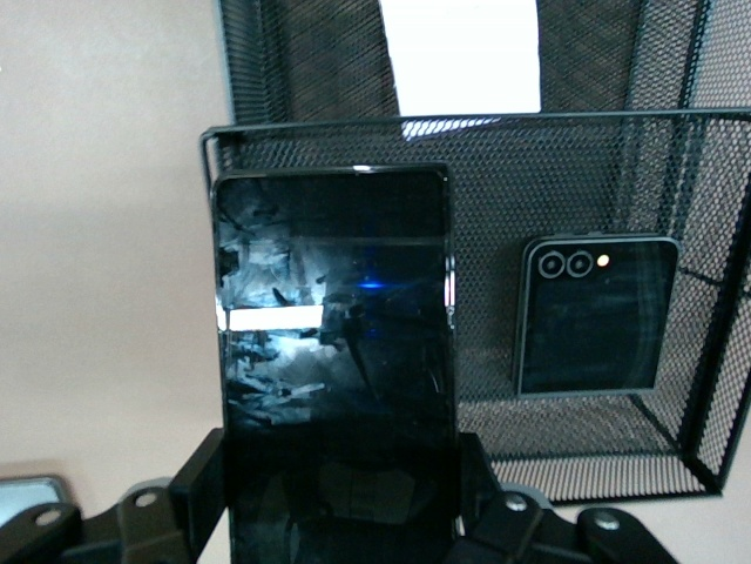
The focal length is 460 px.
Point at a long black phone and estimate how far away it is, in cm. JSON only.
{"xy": [335, 354], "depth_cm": 13.6}
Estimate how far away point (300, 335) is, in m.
0.14
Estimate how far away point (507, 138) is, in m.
0.21
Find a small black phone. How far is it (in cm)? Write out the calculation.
Position in the image: (597, 315)
Opposite edges: (519, 315), (667, 315)
Size in the image = 667 − 519 = 148 px
True size ≈ 7.3 cm
Distance = focal length × true size ÷ size in the image = 460 × 7.3 ÷ 148 = 22.7 cm
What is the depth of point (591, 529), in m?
0.10
